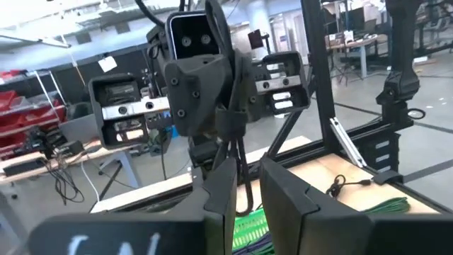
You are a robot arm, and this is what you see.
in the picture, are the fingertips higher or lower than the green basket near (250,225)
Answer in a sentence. In the picture, the fingertips appear higher than the green basket near (250,225).
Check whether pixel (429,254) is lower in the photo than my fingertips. Yes.
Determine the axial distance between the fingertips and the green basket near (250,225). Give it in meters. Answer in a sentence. Along the gripper's pointing direction, the green basket near (250,225) lies ahead of the fingertips by 0.252 meters.
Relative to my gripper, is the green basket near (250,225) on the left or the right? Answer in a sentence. The side of the gripper that the green basket near (250,225) is on is the right.
